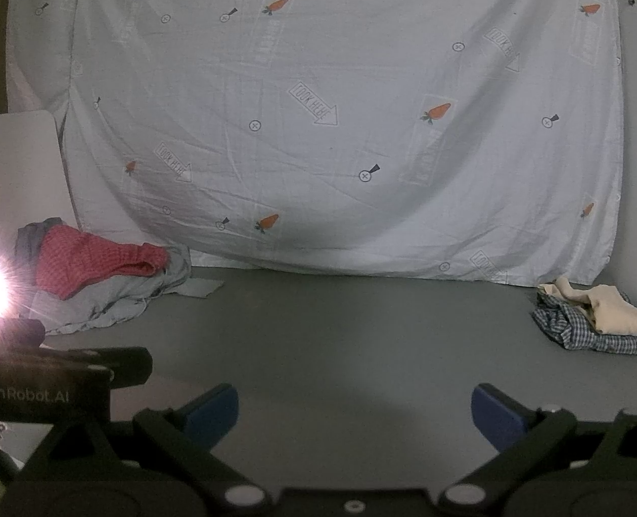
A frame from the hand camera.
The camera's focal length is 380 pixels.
[request] How far does the camera sit from the surface at 292,1? Tell me briefly.
[reply] Relative to the camera, the surface at 292,1 sits at a depth of 0.795m.
[request] What's the front-to-back distance from the surface at 226,415 to the surface at 239,43, relative to the camera? Tell me briefly.
[reply] The surface at 239,43 is more remote from the camera than the surface at 226,415 by 0.729m.
[request] Looking at this photo, is the surface at 632,377 farther from the camera than the surface at 349,235? (Y/N)
[reply] N
[request] Find the depth of the surface at 196,149. Tell me briefly.
[reply] The camera sees the surface at 196,149 at a depth of 0.949m.
[request] Report the depth value at the surface at 295,93. Tell me briefly.
[reply] The distance between the lens and the surface at 295,93 is 0.858m.
